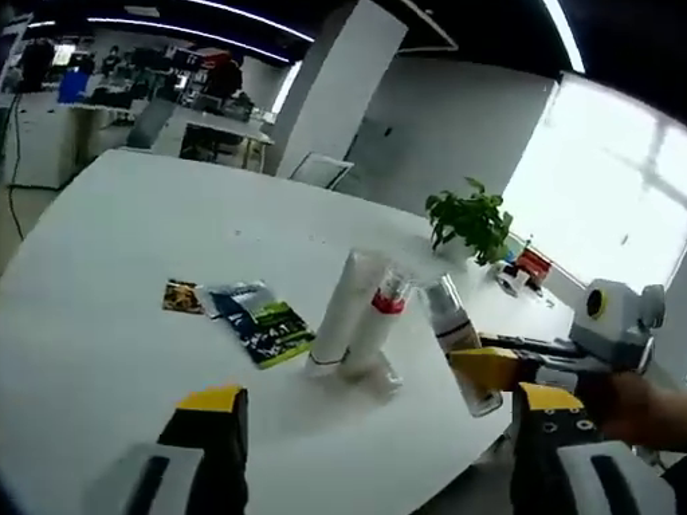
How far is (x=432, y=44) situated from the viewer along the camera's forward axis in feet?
9.245

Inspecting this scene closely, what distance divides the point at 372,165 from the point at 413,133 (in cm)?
71.4

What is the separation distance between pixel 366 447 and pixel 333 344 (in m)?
0.131

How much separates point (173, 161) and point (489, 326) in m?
1.174

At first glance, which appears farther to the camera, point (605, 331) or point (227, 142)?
point (227, 142)

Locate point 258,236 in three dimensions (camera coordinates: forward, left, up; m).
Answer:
(0.631, 0.197, 0.048)

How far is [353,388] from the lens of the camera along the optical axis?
1.152 feet

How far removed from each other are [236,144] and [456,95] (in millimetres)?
2613

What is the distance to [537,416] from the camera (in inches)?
2.67

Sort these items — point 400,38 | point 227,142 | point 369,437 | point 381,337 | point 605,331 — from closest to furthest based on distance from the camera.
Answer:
point 605,331, point 369,437, point 381,337, point 400,38, point 227,142

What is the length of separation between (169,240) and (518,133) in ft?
9.273

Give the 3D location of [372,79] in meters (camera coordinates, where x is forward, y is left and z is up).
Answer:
(2.680, -0.260, 1.968)

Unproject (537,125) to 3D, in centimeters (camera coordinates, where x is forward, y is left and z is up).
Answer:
(197.7, -176.8, 126.9)

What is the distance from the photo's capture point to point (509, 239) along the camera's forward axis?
2.219 metres

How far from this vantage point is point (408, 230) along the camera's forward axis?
125.3cm

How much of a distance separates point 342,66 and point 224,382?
3.017m

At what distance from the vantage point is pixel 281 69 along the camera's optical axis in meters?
5.466

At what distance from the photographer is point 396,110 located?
3.289 m

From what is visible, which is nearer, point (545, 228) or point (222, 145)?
point (545, 228)

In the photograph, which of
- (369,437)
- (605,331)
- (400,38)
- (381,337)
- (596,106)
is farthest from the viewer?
(400,38)

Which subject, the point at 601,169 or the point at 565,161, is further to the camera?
the point at 565,161

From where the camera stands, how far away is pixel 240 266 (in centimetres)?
50.1

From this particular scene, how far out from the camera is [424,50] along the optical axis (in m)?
2.959
